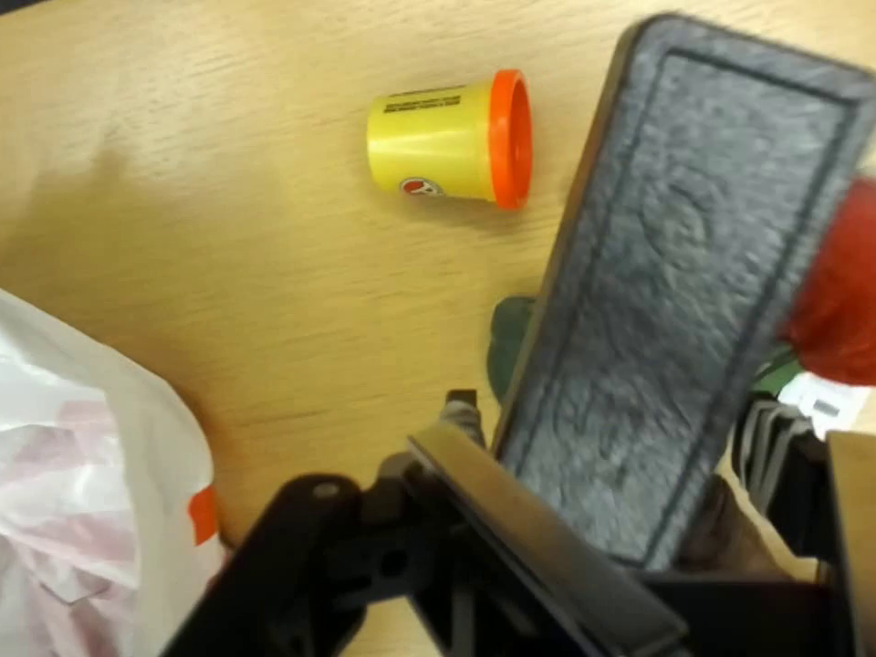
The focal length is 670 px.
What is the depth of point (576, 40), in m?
0.276
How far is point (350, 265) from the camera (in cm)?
30.2
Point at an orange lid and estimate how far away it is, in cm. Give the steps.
Location: (509, 115)
Opposite edges: (510, 69), (510, 208)
Size in pixels = 208 - 69 = 139 px
Physical size ≈ 5.1 cm
Depth = focal length · physical size / size in pixels = 670 · 5.1 / 139 = 24.6 cm
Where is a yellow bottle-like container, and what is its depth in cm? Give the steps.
Location: (449, 135)
Opposite edges: (367, 139), (530, 139)
Size in pixels = 530 - 367 = 163 px
Physical size ≈ 6.5 cm
Depth = focal length · physical size / size in pixels = 670 · 6.5 / 163 = 26.7 cm
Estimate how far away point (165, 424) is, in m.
0.256
